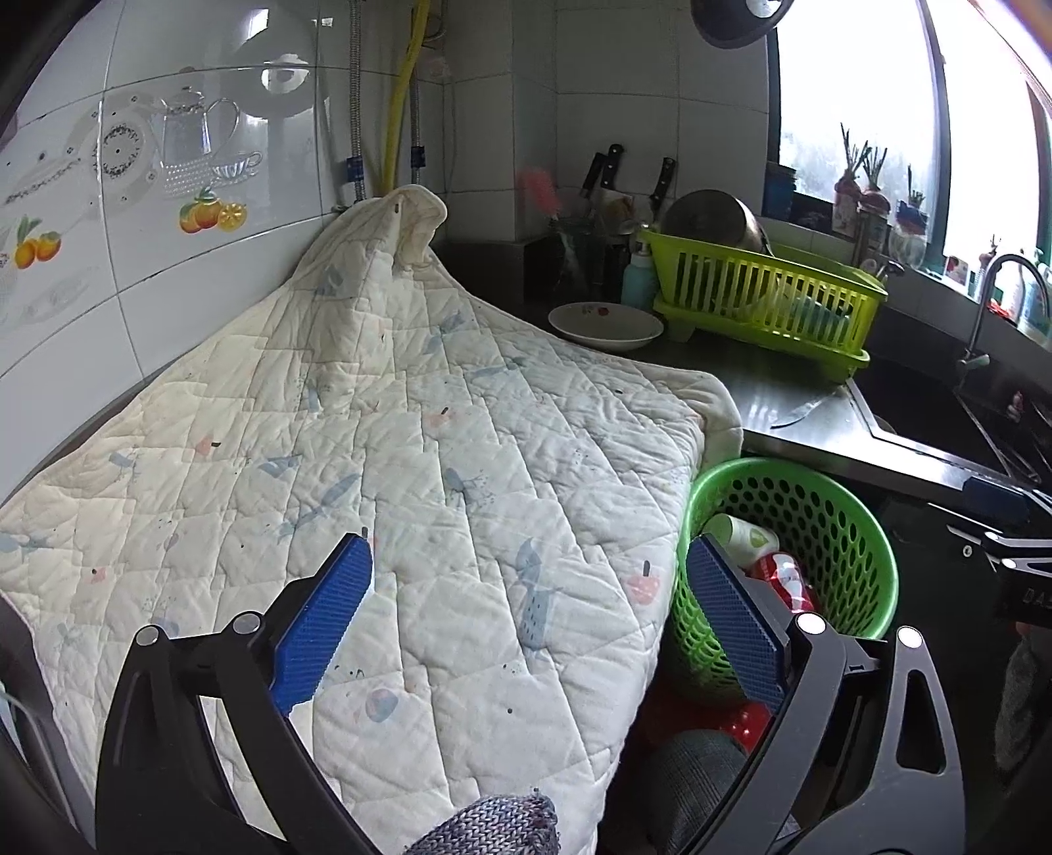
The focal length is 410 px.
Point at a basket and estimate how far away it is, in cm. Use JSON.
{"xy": [841, 547], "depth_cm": 37.0}
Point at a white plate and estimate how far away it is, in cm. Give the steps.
Location: (615, 327)
Edge pixels: (549, 321), (662, 332)
Size in the image = √((662 - 549)² + (332 - 321)²) = 114 px
Real size ≈ 18.2 cm
Depth = focal length · real size / size in the image = 410 · 18.2 / 114 = 65.5 cm
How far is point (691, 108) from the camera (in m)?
0.622
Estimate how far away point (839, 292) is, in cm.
46.0
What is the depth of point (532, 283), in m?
0.775
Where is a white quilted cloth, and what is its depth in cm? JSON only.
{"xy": [517, 470], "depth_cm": 36.4}
